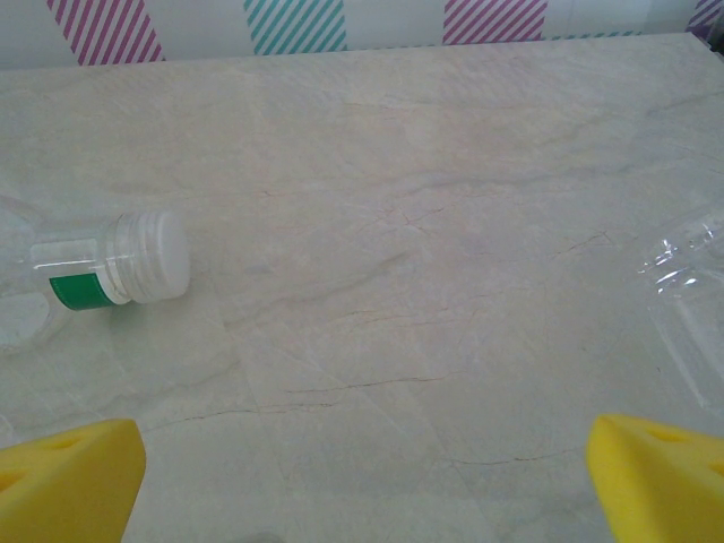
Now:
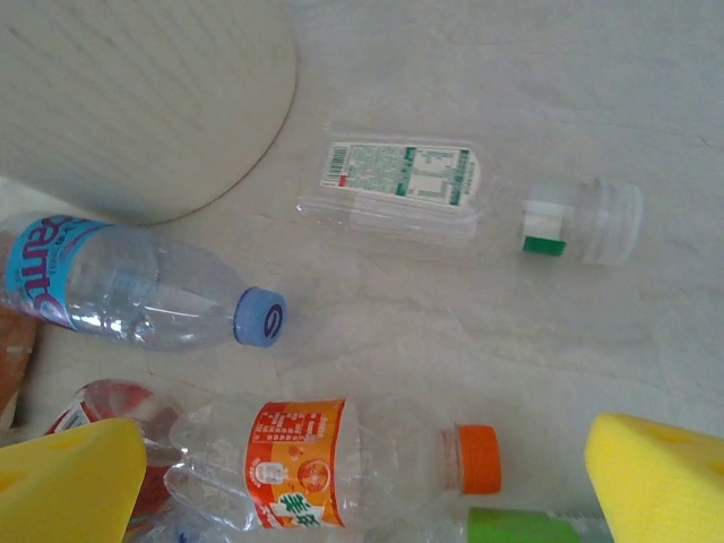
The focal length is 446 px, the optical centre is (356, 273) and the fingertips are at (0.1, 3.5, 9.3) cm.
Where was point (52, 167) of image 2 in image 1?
out of view
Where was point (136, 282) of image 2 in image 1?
out of view
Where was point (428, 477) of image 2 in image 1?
out of view
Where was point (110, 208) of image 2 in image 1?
out of view
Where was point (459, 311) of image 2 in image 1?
[14, 411]
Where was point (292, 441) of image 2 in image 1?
out of view
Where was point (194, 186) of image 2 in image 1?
out of view
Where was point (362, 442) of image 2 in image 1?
out of view
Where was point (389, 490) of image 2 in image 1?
out of view
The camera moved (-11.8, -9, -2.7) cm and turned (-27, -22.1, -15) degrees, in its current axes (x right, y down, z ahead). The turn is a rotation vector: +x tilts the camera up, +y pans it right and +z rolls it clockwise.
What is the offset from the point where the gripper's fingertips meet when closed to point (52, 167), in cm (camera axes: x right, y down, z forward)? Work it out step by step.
Match in image 1: out of view, so can't triangulate
Depth ≈ 22.9 cm
Right of the camera ≈ -15.8 cm
Down from the camera ≈ -5.5 cm
From the fingertips = (right, down, depth) - fingertips = (-15.8, -5.5, 22.9) - (0.1, 3.5, 9.3) = (-15.9, -9.0, 13.6) cm
Between the fingers? no
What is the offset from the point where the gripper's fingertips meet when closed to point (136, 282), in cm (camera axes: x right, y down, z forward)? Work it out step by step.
Match in image 1: out of view, so can't triangulate
Depth ≈ 25.1 cm
Right of the camera = (x - centre x) · depth / focal length = (136 - 356) · 25.1 / 446 = -12.4 cm
Down from the camera = (y - centre y) · depth / focal length = (282 - 273) · 25.1 / 446 = 0.5 cm
From the fingertips = (right, down, depth) - fingertips = (-12.4, 0.5, 25.1) - (0.1, 3.5, 9.3) = (-12.5, -3.0, 15.8) cm
Between the fingers? no
